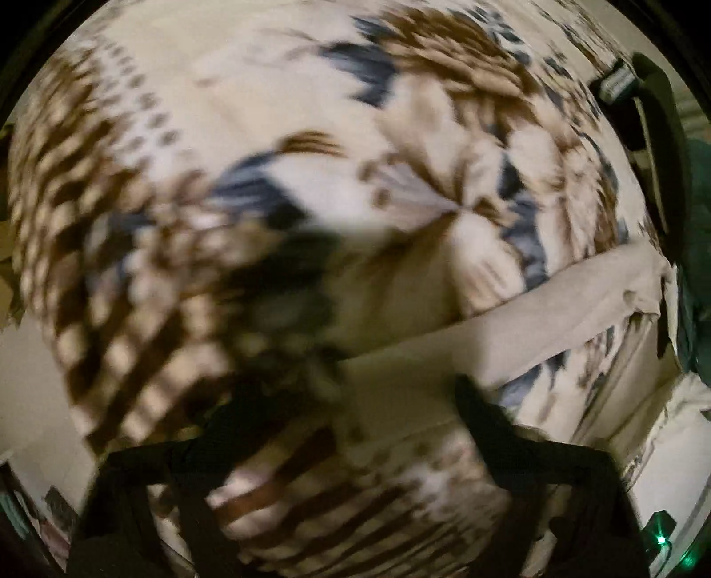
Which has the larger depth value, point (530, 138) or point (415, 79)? point (530, 138)
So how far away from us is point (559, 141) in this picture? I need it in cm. roughly 12.7 centimetres
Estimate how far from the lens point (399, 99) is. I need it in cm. roughly 9.2 centimetres
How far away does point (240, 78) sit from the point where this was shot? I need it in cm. roughly 7.4 centimetres
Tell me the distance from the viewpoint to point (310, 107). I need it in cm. roughly 8.3 centimetres
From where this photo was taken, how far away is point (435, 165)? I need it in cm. roughly 9.9 centimetres
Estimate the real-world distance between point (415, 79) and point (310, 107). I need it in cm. roughly 5.4 centimetres
